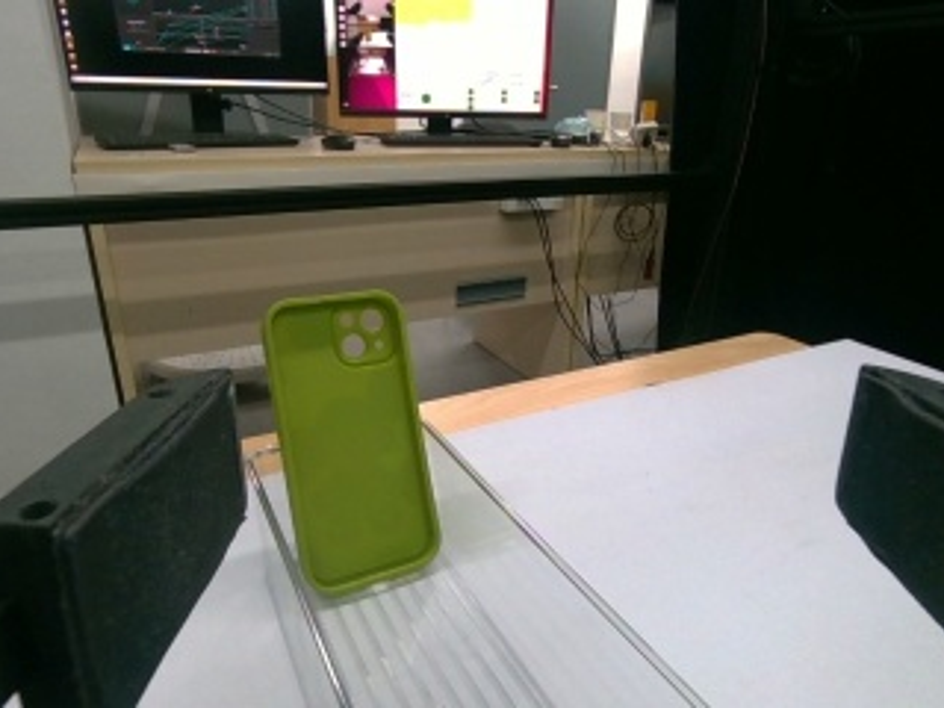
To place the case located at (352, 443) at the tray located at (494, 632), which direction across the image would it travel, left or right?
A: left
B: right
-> B
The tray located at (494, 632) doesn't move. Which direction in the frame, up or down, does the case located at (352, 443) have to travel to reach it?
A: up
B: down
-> B
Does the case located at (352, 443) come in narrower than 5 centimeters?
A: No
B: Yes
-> A
